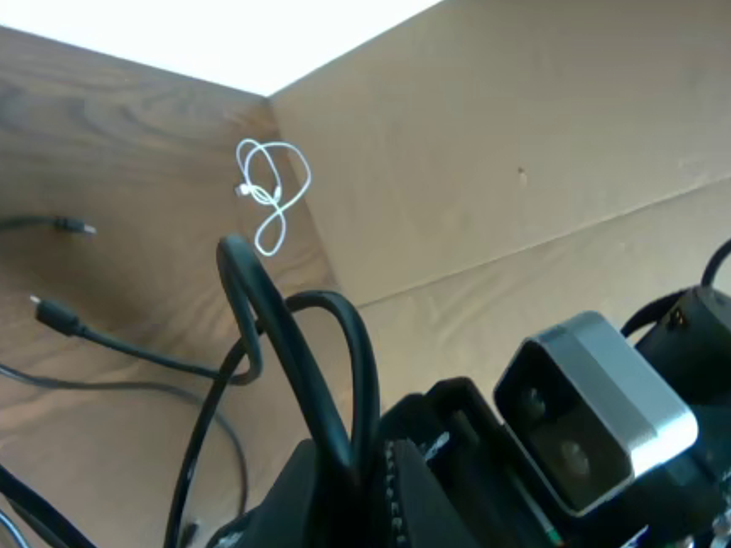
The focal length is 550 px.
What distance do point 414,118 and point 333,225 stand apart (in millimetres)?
230

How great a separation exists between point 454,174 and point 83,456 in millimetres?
668

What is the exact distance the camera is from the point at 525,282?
89.0 cm

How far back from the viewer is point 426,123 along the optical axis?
896mm

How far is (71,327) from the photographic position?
0.46 m

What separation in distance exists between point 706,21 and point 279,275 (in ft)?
2.27

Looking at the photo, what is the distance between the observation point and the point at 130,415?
0.49m

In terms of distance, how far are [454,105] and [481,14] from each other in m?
0.14

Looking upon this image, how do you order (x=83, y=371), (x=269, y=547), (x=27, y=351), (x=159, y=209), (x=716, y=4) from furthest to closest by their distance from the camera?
1. (x=716, y=4)
2. (x=159, y=209)
3. (x=83, y=371)
4. (x=27, y=351)
5. (x=269, y=547)

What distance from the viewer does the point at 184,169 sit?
69.1cm

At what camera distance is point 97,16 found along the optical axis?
55.0 centimetres

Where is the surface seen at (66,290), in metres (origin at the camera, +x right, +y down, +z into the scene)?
(-0.261, 0.015, 0.472)

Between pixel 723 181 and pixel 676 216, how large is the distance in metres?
0.08

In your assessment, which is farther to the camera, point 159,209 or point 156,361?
point 159,209

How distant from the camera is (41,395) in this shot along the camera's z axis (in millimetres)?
419

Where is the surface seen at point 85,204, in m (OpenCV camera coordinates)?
(-0.270, -0.067, 0.522)

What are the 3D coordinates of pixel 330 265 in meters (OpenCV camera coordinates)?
(-0.065, -0.015, 0.991)

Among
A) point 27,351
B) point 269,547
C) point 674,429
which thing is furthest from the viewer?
point 27,351

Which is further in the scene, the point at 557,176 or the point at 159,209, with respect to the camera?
the point at 557,176

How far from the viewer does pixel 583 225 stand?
0.85 metres

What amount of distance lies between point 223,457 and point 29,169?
1.116ft

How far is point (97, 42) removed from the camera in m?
0.60

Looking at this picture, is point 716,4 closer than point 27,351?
No
